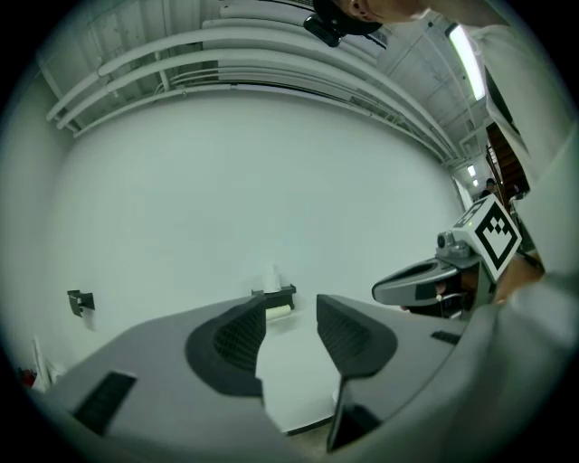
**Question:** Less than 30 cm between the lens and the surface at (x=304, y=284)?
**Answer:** No.

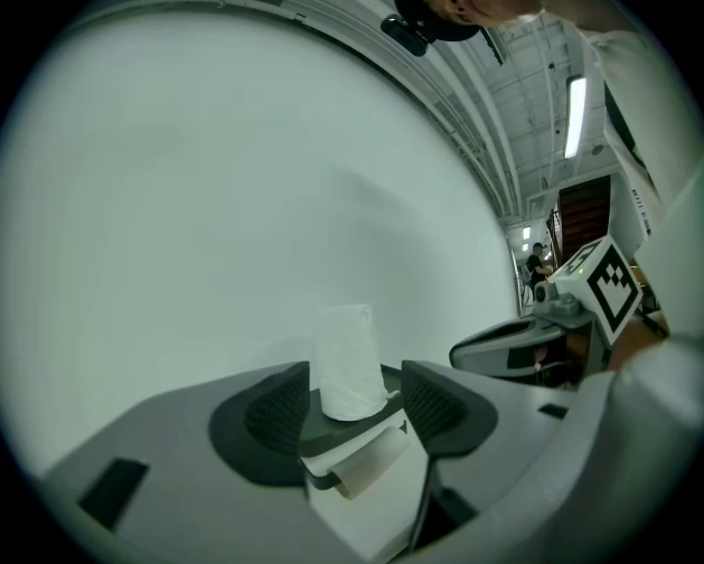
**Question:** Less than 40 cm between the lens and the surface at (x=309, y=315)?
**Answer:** Yes.

